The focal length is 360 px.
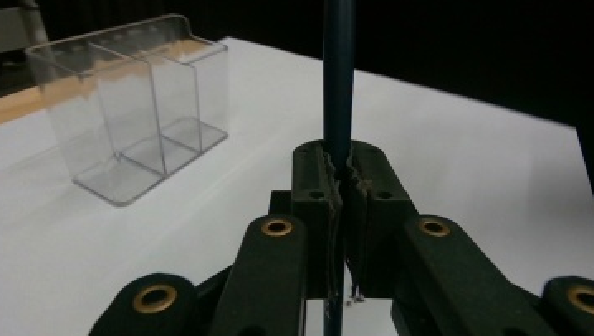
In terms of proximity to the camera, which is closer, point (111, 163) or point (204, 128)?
point (111, 163)

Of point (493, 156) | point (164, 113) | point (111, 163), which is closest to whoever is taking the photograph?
point (111, 163)

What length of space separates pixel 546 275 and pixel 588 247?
2.25 inches

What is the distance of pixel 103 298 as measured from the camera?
20.2cm

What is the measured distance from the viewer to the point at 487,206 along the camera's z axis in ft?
0.974

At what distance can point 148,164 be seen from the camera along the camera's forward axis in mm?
267

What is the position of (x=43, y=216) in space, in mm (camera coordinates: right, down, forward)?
(-173, 33, 246)

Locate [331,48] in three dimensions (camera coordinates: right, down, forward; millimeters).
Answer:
(8, -27, 81)

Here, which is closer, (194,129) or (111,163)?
(111,163)

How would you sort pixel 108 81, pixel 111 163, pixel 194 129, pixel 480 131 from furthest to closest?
pixel 480 131 → pixel 194 129 → pixel 111 163 → pixel 108 81

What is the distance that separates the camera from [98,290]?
20.6cm

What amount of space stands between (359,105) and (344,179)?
1.159 feet

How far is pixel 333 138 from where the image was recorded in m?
0.085

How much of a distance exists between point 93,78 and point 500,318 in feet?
0.733

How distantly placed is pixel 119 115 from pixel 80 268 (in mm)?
97

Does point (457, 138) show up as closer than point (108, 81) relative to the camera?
No

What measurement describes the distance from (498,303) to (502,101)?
74.9 centimetres

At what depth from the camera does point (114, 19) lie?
2.222m

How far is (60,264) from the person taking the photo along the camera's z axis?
217 millimetres

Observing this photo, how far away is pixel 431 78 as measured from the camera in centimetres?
75.8

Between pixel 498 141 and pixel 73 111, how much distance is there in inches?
15.50

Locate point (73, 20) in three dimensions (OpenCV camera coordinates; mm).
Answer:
(-1261, -833, 2011)

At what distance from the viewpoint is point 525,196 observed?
1.022ft
